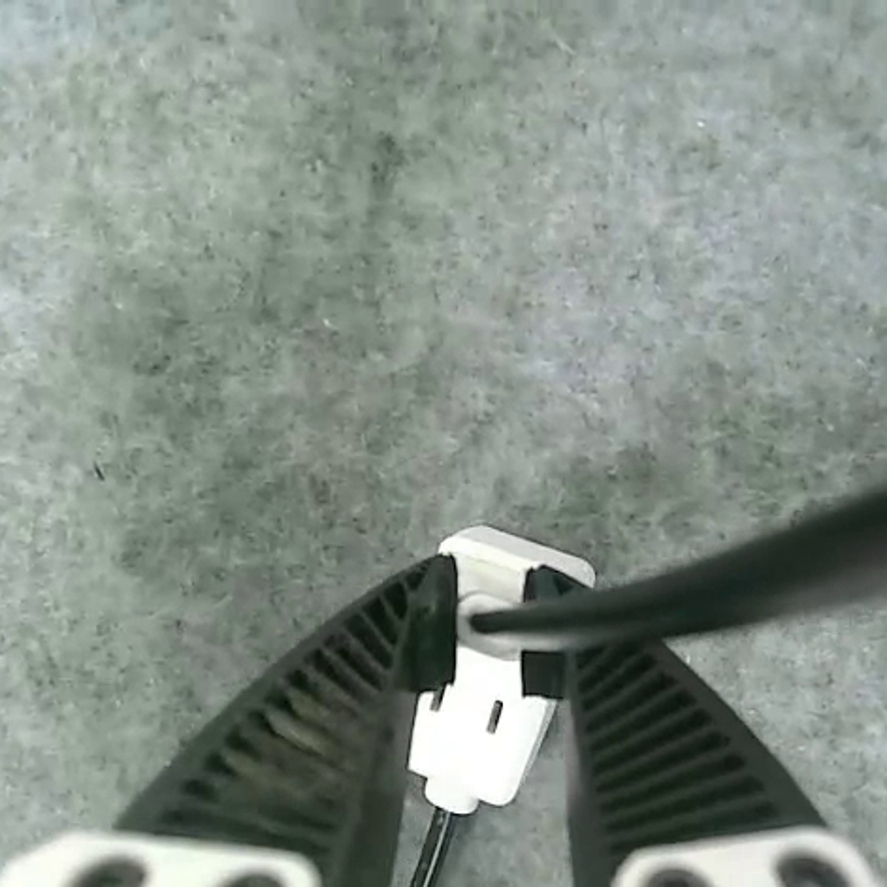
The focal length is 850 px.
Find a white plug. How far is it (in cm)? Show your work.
Pixel: (477, 733)
Opposite edges: (440, 808), (525, 541)
Span in pixels = sqrt((525 - 440)**2 + (808 - 541)**2) = 280 px
Actual span ~ 5.8 cm
Depth = focal length * actual span / span in pixels = 850 * 5.8 / 280 = 17.6 cm
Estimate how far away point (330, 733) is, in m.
0.09
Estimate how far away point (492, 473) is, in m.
0.18
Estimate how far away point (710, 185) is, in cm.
17.4
